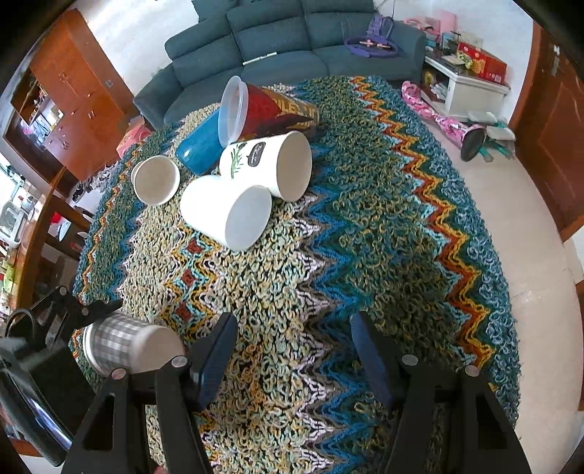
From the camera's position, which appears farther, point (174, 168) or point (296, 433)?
point (174, 168)

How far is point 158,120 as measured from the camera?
1164mm

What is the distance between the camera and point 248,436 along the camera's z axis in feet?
0.500

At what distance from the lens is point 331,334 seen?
7.08 inches

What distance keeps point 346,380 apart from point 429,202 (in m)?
0.198

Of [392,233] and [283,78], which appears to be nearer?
[392,233]

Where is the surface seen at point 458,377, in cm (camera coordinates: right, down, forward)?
(6.7, 4.9, 6.5)

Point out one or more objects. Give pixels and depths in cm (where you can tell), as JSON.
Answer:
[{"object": "sofa", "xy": [278, 40]}, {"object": "small paper cup", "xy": [155, 179], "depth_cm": 25.8}, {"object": "zigzag woven cloth", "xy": [383, 233], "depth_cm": 20.2}]

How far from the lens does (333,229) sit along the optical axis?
219mm

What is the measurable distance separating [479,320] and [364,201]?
0.169 meters

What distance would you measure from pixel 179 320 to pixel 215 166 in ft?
0.699

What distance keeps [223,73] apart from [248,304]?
1937mm

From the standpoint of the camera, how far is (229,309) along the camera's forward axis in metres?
0.205

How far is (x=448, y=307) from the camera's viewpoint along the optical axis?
164mm

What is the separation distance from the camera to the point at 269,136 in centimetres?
22.9

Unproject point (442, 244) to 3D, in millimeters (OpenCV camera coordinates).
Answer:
(145, -13, 188)

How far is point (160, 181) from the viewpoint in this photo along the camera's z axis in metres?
0.266

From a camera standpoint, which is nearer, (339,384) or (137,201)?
(339,384)
